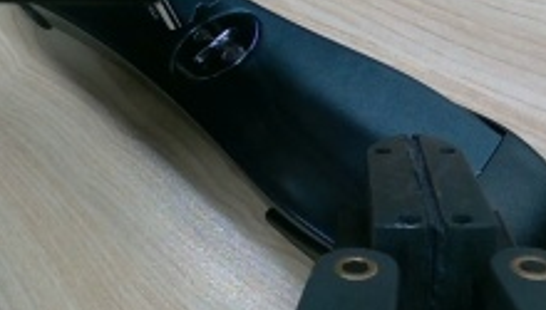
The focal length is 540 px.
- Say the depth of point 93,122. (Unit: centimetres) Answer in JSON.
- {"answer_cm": 18.0}
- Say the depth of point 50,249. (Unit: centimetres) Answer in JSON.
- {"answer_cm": 15.6}
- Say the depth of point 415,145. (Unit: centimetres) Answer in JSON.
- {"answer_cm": 9.0}
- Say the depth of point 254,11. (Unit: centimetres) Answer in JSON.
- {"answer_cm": 16.3}
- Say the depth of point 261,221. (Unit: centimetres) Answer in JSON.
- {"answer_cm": 14.0}
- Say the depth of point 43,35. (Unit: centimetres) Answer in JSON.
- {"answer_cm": 21.4}
